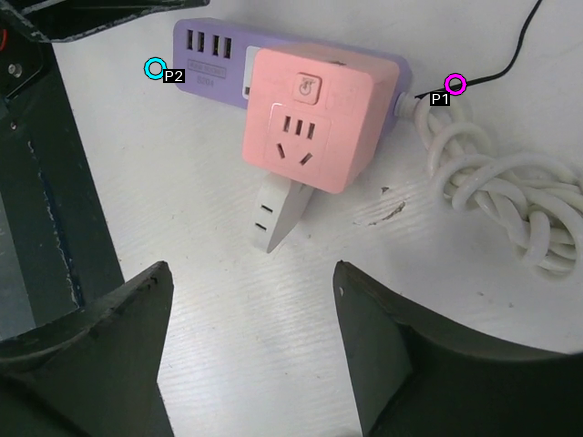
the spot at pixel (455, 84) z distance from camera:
9.8 inches
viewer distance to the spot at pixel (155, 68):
12.8 inches
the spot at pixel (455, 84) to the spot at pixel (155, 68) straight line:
9.2 inches
